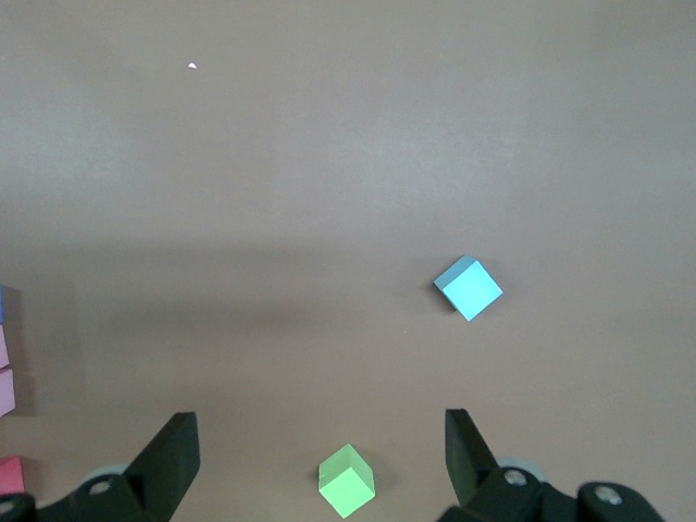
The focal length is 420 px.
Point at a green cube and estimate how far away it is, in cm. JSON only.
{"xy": [346, 481], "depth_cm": 59.8}
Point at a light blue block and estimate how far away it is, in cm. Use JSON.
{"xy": [464, 283], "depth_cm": 55.8}
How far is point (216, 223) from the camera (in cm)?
59.8
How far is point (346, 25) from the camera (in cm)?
56.2
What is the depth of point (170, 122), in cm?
57.6
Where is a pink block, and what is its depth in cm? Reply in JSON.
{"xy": [3, 345], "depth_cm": 61.4}
